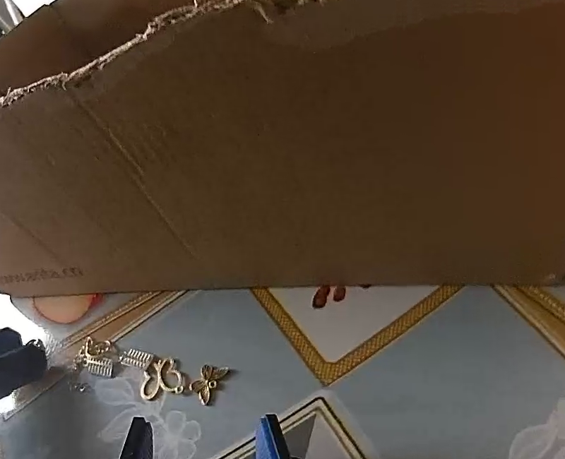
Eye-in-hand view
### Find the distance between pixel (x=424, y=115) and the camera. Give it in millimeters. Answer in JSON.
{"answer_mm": 95}

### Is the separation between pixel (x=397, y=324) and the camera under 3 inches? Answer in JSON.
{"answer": false}

